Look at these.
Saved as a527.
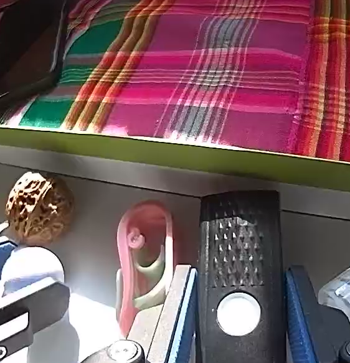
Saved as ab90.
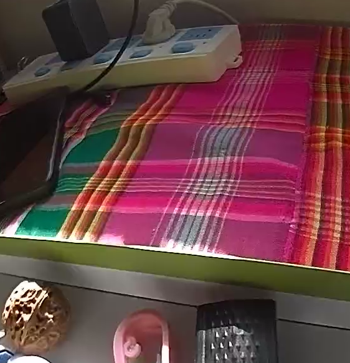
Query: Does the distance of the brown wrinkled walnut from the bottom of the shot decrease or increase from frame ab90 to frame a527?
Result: increase
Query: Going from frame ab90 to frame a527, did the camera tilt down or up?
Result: down
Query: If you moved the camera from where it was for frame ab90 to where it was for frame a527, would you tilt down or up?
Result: down
